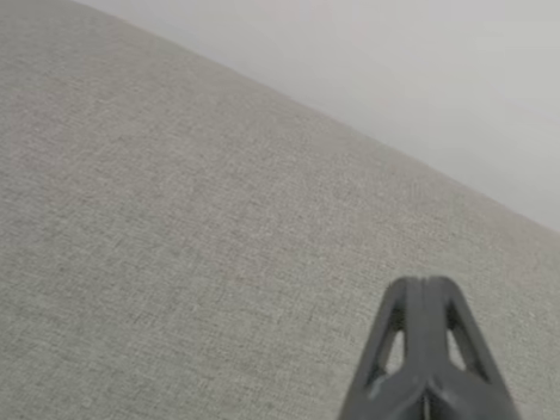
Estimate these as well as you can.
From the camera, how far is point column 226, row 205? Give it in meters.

I'd estimate 0.324 m.

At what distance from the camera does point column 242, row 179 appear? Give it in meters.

Point column 242, row 179 sits about 0.349 m away.

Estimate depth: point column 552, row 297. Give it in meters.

The camera is 0.353 m from point column 552, row 297.

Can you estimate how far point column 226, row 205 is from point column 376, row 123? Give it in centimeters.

Roughly 34.5 cm.

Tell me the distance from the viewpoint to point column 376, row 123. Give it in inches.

Close to 24.8 in.

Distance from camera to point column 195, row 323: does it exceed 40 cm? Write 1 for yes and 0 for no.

0

